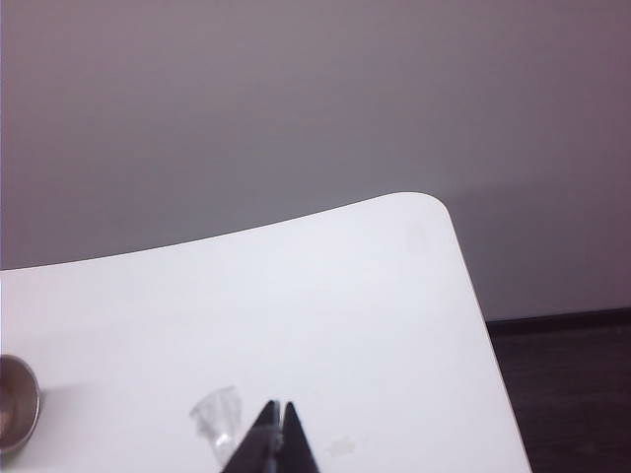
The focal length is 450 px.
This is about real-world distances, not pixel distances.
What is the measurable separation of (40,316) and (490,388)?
0.43m

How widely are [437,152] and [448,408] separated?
1.912 feet

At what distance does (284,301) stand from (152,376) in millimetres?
123

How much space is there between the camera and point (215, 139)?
0.80m

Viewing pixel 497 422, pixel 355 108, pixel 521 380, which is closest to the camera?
pixel 497 422

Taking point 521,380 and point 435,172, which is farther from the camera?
point 521,380

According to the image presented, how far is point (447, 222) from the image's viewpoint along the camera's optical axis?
43.0 centimetres

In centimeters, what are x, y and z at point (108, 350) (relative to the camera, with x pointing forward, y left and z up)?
(40.0, 18.8, -10.2)

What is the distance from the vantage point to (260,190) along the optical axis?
0.87m

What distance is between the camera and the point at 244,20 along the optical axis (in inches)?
26.06

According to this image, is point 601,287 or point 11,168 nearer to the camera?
point 11,168

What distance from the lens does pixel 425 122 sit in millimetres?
759

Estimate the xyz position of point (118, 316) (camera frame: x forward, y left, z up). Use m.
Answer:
(0.432, 0.194, -0.078)

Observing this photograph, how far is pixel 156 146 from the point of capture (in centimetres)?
81.2

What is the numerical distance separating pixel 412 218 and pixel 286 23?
1.288ft

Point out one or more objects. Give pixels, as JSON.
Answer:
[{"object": "small clear scrap", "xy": [219, 415]}]

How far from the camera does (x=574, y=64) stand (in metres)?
0.68

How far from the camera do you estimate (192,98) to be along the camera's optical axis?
2.451 ft
